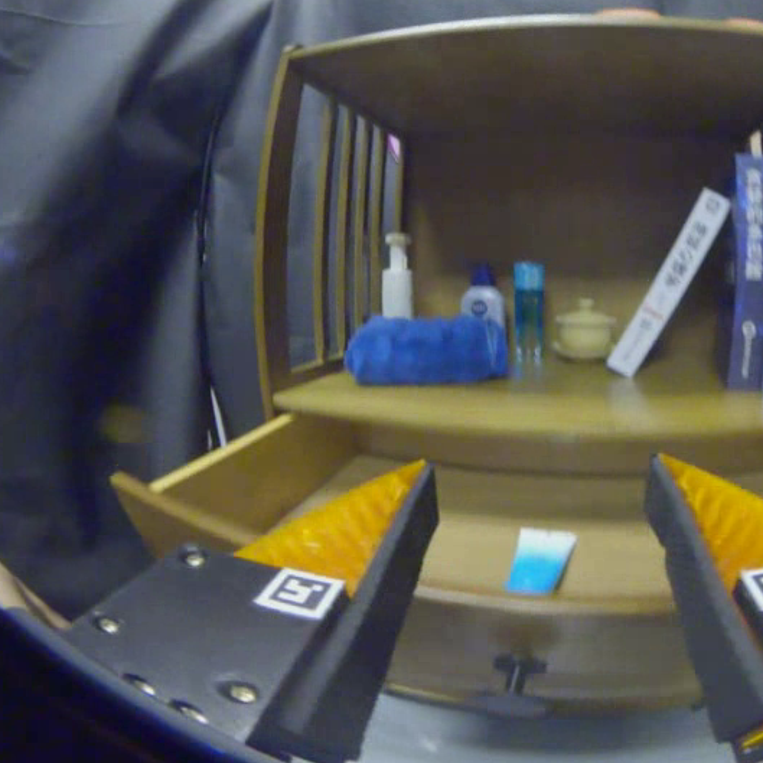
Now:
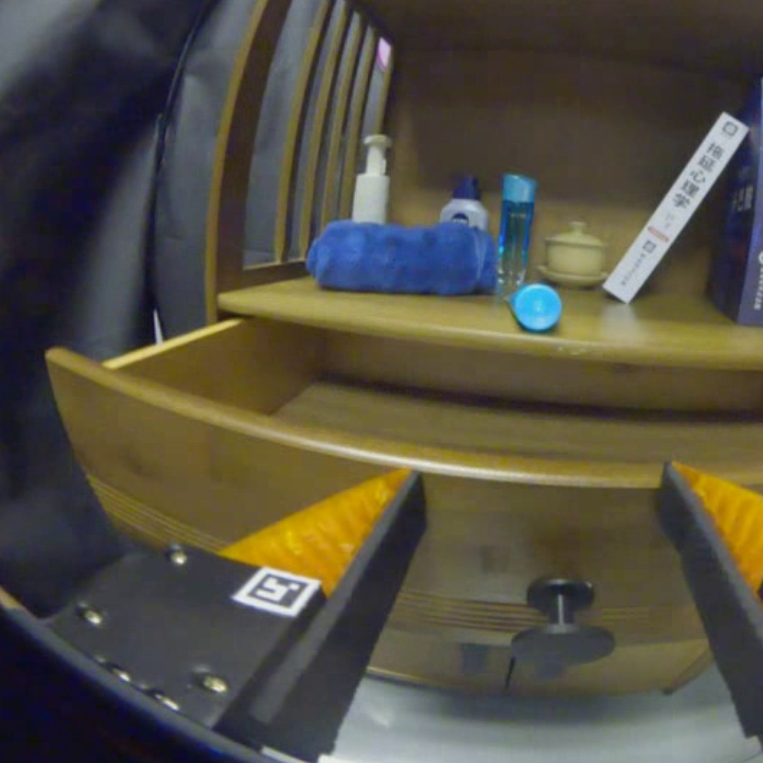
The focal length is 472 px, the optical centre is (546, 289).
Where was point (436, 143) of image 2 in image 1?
[451, 228]
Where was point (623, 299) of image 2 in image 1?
[626, 374]
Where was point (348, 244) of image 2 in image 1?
[377, 347]
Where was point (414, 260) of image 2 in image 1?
[434, 357]
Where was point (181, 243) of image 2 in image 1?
[228, 328]
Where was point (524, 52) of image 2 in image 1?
[523, 136]
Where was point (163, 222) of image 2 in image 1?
[210, 309]
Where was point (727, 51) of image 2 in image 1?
[708, 116]
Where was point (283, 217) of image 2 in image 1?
[320, 318]
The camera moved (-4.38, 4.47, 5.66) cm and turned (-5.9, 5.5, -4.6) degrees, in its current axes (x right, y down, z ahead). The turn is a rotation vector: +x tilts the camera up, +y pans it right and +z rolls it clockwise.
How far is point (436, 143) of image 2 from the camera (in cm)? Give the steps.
Same point in image 1: (451, 228)
Lens distortion: too large to triangulate
Depth by eye: about 61.5 cm
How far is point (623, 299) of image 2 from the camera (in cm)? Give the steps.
Same point in image 1: (626, 374)
Lens distortion: too large to triangulate
Depth by eye: about 47.6 cm
